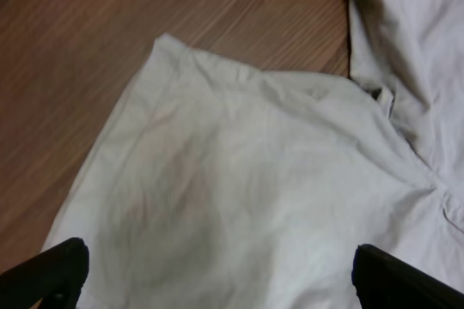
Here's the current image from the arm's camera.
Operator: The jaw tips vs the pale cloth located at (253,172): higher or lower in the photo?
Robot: lower
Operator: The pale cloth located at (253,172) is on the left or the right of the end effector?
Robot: right
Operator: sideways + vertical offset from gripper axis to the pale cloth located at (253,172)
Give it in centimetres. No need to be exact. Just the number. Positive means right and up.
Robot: 3, -6
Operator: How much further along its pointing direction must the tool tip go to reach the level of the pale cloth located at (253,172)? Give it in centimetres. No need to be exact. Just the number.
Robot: 17
